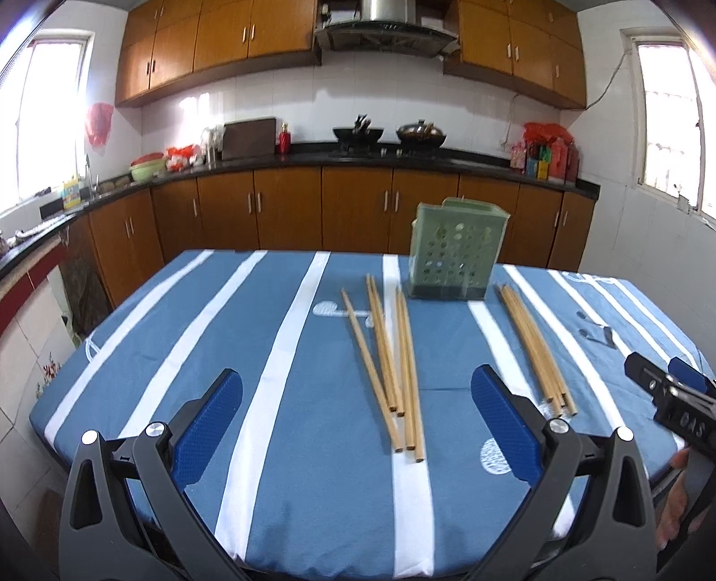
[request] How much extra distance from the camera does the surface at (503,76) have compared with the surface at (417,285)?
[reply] approx. 82.7cm
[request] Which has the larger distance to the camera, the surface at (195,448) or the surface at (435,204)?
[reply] the surface at (435,204)
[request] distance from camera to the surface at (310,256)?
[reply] approx. 51.9cm
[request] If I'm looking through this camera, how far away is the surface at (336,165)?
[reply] approx. 132.4cm
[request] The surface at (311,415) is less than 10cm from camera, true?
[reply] no
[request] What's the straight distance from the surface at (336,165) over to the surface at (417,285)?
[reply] approx. 114.3cm
